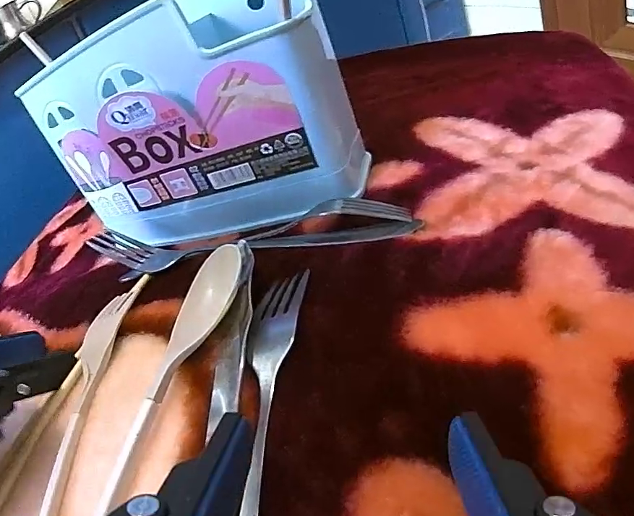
Checking the box at (203,126) against the metal fork at (275,343), the farther from the camera turns out to be the box.
The direct distance between the metal fork at (275,343) and the box at (203,126) works out to 4.8 inches.
The depth of pixel (22,158) is 24.5 inches.
The estimated depth of pixel (622,483) from the camera is 3.4 inches.
Checking pixel (574,213) against pixel (186,90), the one with less depth is pixel (574,213).
The distance from the camera to pixel (491,200) is 7.9 inches.
The distance from the camera to pixel (340,423) is 5.3 inches.
distance from pixel (491,200) to pixel (622,483) is roughly 5.7 inches
